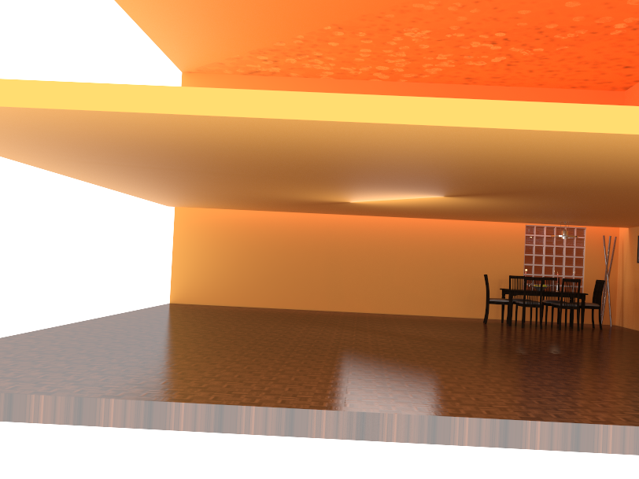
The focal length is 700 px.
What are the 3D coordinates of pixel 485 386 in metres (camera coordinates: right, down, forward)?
(1.24, 1.10, 5.16)

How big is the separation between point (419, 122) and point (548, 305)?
26.7ft

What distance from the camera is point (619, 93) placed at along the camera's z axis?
1233 centimetres

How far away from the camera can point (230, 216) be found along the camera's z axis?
12683mm

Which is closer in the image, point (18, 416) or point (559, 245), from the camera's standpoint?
point (18, 416)

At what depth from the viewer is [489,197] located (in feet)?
26.2

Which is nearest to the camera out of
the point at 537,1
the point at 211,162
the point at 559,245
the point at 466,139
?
the point at 466,139

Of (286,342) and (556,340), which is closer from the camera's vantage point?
(286,342)

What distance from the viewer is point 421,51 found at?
10746 mm

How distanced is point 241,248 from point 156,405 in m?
8.53

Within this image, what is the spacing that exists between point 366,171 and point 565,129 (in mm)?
2453

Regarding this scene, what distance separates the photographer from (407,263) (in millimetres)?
12455

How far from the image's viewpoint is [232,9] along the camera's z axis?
9411 mm

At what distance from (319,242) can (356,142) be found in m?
7.74

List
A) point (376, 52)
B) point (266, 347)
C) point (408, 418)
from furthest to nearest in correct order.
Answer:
point (376, 52), point (266, 347), point (408, 418)

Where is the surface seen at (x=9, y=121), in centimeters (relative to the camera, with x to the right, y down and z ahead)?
(-208, -79, 478)

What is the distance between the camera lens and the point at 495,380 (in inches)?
216

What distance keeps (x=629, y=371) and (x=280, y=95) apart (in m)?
4.27

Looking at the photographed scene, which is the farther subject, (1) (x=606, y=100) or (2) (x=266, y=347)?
(1) (x=606, y=100)

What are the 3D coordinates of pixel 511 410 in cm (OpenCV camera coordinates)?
(120, 107, 430)

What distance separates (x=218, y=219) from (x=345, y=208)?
115 inches

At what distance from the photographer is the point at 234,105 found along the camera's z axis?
420 centimetres

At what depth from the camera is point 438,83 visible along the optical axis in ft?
41.1
